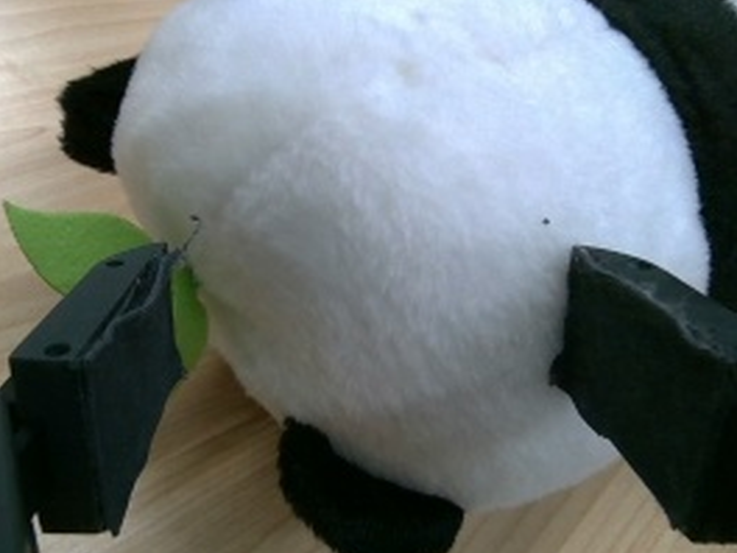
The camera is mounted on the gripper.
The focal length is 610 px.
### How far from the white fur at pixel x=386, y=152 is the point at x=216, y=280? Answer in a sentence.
The vector from the point at x=216, y=280 to the white fur at pixel x=386, y=152 has a length of 4.4cm.

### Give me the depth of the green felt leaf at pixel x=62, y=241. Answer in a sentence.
Looking through the camera, the green felt leaf at pixel x=62, y=241 is about 11.7cm away.

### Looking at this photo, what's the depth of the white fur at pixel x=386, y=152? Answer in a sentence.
The distance from the camera to the white fur at pixel x=386, y=152 is 11.0cm.

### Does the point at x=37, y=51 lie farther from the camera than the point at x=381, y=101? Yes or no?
Yes.

